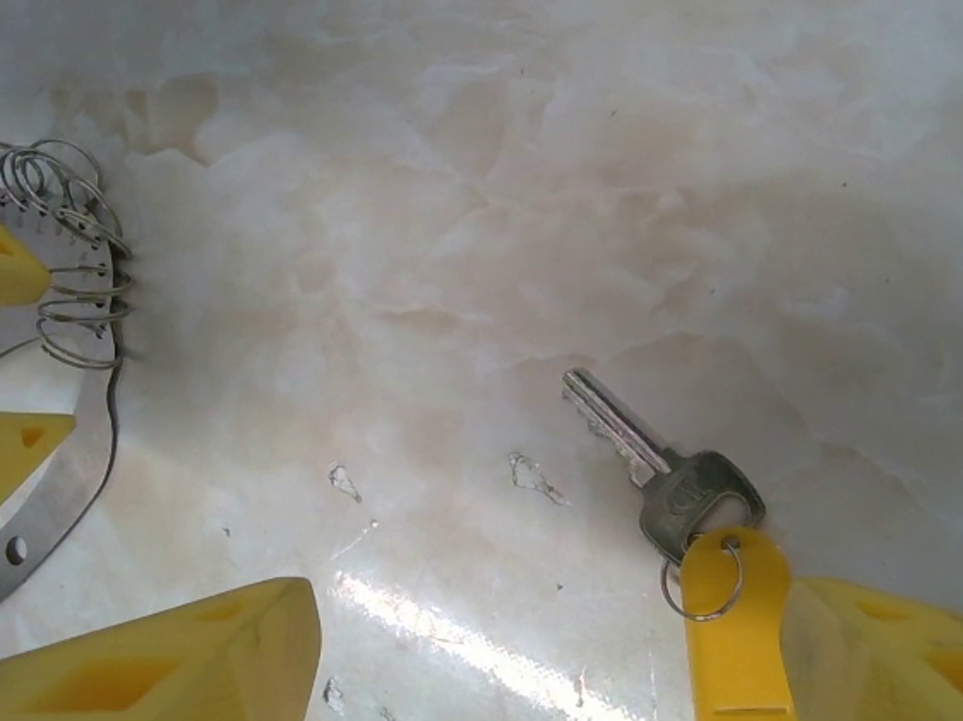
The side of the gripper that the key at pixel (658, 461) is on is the right.
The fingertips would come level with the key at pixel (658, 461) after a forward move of 54 millimetres.
